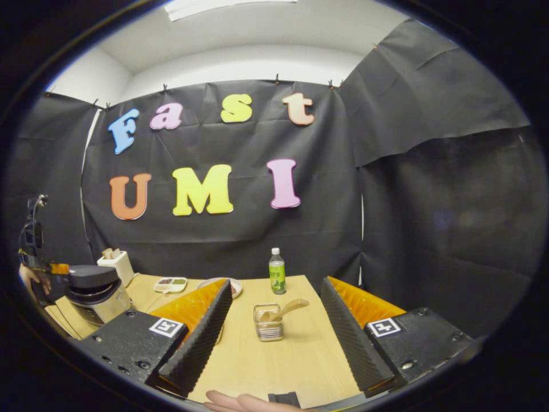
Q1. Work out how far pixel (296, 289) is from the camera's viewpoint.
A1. about 678 mm

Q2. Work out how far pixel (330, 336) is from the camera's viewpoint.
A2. about 347 mm

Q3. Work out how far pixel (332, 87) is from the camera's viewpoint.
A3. about 1016 mm

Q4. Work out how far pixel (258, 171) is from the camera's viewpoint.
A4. about 980 mm

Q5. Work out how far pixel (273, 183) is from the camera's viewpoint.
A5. about 972 mm

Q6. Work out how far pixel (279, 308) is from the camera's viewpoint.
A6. about 417 mm

